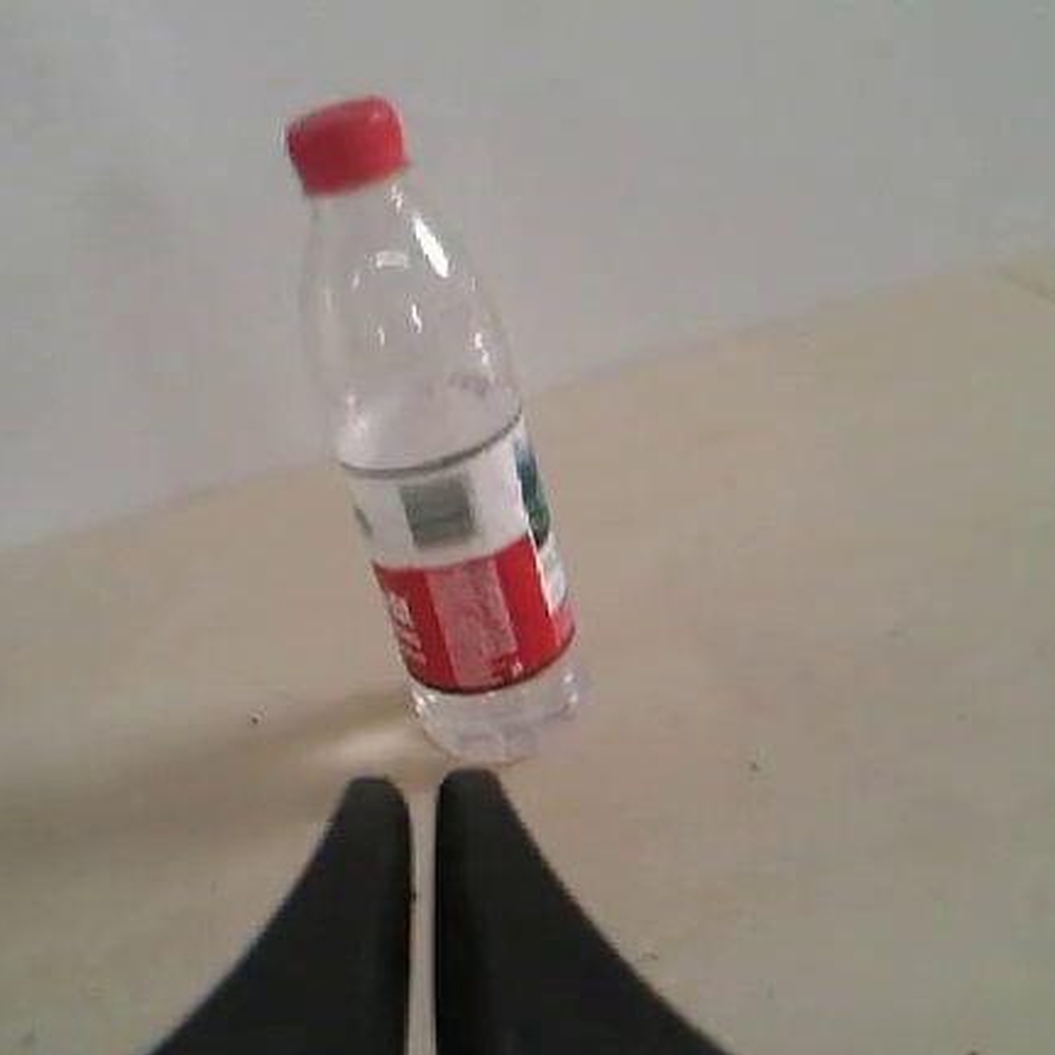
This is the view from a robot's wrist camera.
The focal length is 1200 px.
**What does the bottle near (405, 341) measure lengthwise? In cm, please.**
22.4 centimeters

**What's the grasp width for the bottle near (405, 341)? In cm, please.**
5.9 centimeters

